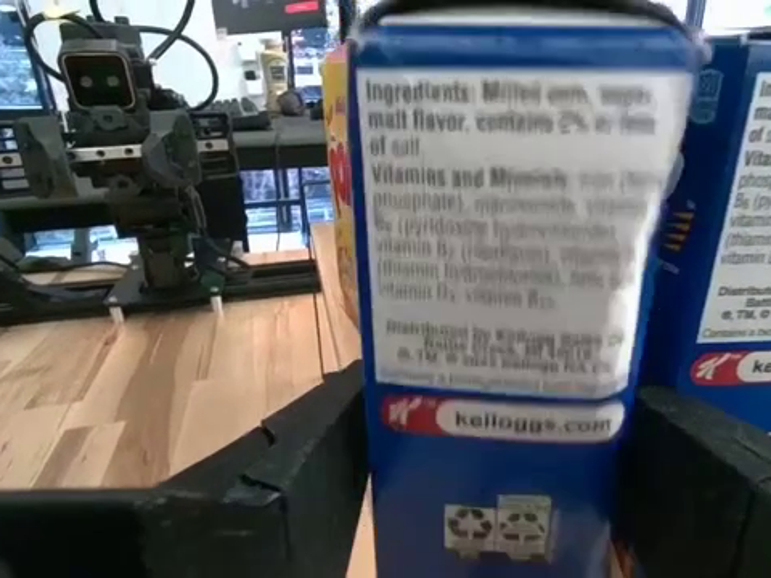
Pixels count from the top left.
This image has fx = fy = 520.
How should the TCP move vertically in its camera image, up or down, to point straight at the blue box at <518, 275>? Answer in JSON.
Answer: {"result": "up"}
